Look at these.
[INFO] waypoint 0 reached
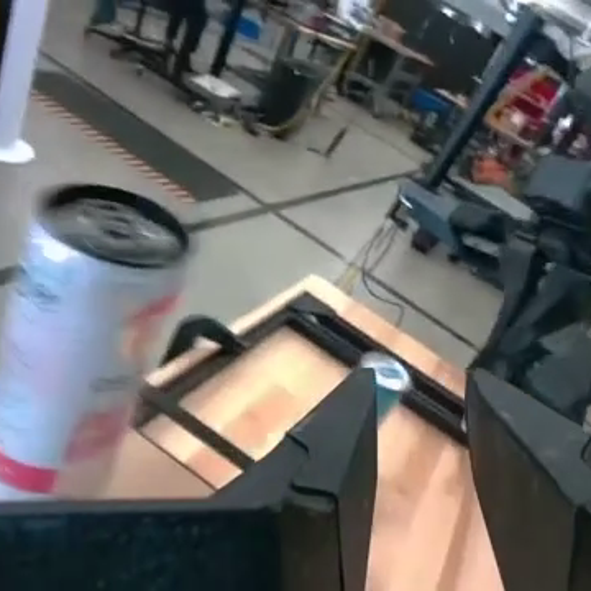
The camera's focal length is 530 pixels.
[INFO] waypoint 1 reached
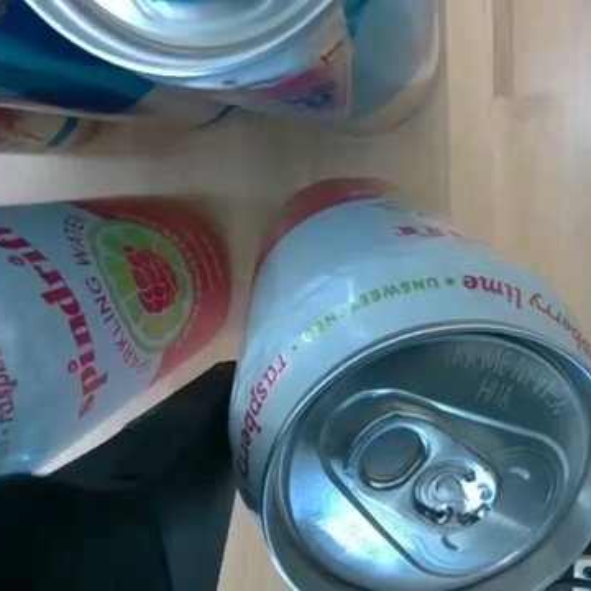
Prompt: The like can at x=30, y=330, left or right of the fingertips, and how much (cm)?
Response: left: 8.0

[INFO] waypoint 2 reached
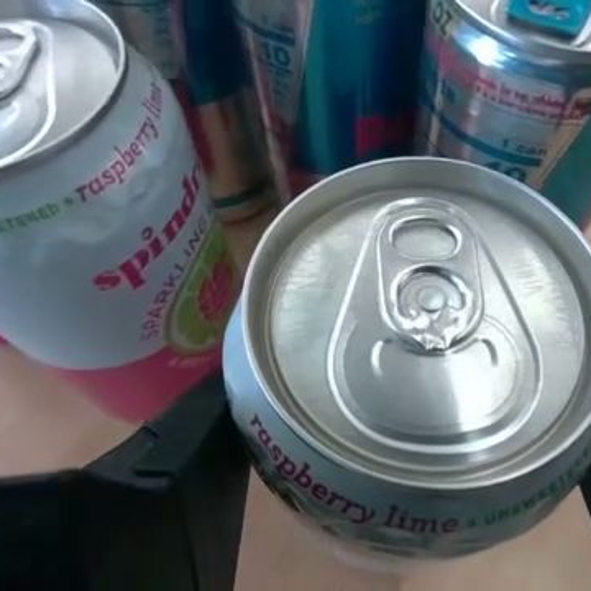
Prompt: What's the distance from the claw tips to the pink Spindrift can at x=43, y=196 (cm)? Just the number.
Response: 8.0

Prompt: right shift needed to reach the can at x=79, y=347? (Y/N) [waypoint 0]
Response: N.

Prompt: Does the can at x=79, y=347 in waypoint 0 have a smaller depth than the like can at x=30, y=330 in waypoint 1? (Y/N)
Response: N.

